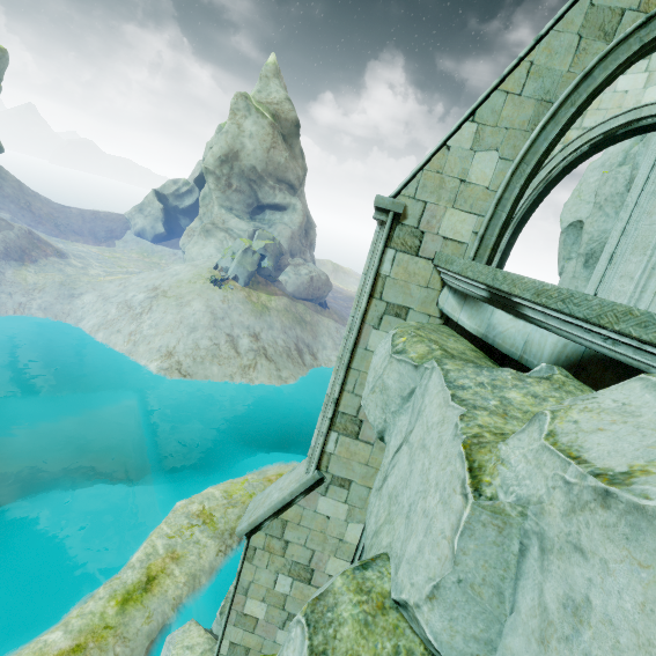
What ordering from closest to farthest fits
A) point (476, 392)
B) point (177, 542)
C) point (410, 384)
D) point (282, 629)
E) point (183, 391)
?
1. point (476, 392)
2. point (410, 384)
3. point (282, 629)
4. point (177, 542)
5. point (183, 391)

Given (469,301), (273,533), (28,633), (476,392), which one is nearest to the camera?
(476,392)

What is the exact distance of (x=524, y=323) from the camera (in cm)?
363

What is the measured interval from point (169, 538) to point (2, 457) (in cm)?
1513

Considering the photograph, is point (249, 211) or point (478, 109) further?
point (249, 211)

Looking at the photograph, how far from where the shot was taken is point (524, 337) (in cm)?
361

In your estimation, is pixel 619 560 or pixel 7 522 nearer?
pixel 619 560

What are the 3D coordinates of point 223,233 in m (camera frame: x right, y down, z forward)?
(-12.25, -11.26, 43.27)

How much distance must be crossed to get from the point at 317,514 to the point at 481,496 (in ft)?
19.3

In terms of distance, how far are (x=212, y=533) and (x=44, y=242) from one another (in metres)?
40.5

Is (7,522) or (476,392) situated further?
(7,522)

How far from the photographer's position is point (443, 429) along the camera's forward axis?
249cm

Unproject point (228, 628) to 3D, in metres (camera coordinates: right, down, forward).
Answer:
(-2.07, 6.24, 8.02)

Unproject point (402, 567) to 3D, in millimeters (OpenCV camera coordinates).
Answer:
(445, 1430, 2282)

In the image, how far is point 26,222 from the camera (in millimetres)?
49434

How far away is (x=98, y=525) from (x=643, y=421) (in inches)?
858

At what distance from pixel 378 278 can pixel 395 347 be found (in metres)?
2.21

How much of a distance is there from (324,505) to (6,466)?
85.4ft

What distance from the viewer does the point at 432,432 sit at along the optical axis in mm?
2658

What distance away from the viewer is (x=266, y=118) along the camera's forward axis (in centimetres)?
4564

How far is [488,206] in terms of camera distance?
17.5 feet

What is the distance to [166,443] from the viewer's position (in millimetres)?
27118

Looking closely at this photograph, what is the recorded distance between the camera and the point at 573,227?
1619 cm
